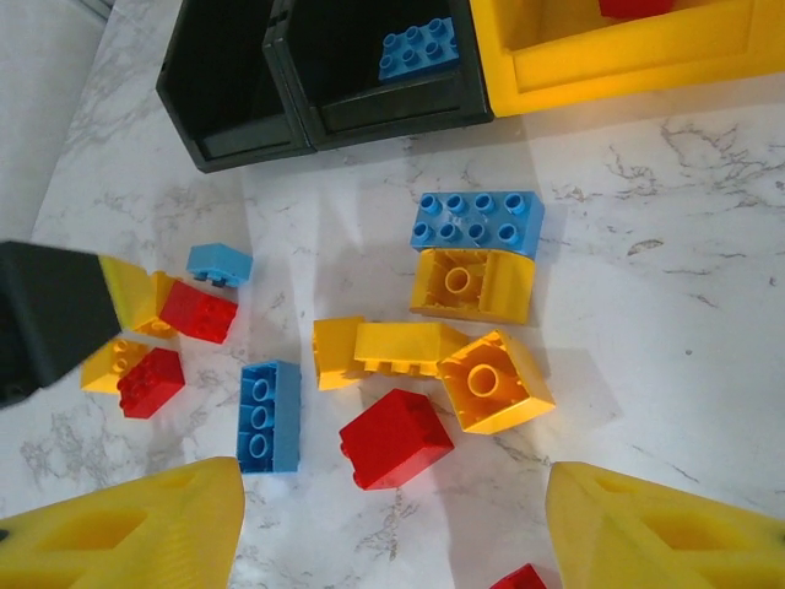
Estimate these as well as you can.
Q: Straight-line from the fingertips, is the blue eight-stud brick at x=420, y=49 further than 20 centimetres away?
A) No B) Yes
A: B) Yes
Q: In the camera image, is the legos at x=472, y=288 up or down from the yellow bin at x=613, y=68?
A) up B) down
A: B) down
Q: When the containers at x=245, y=142 is moved to the legos at x=472, y=288, is the motion up or down in the image?
A) up B) down
A: B) down
Q: gripper left of the yellow bin at x=613, y=68?
A) No B) Yes
A: B) Yes
Q: left or right: which way must the legos at x=472, y=288 be moved to line up with the gripper?
A) left B) right
A: A) left
